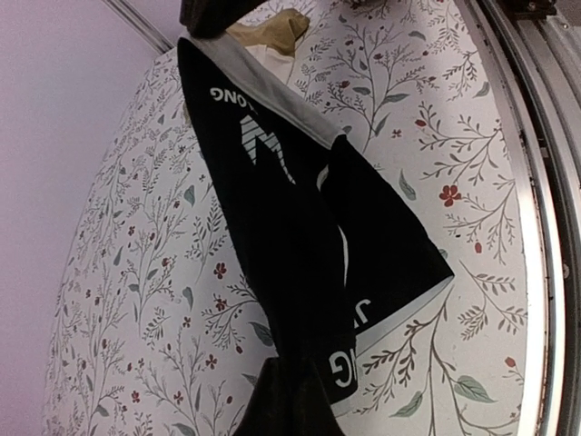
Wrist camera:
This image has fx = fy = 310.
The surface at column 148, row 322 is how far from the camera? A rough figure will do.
about 33 cm

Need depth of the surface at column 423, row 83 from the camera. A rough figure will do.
about 28 cm

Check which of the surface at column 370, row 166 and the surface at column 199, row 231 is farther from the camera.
the surface at column 199, row 231

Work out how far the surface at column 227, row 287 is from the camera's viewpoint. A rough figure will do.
about 30 cm

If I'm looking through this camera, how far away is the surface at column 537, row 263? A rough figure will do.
about 17 cm

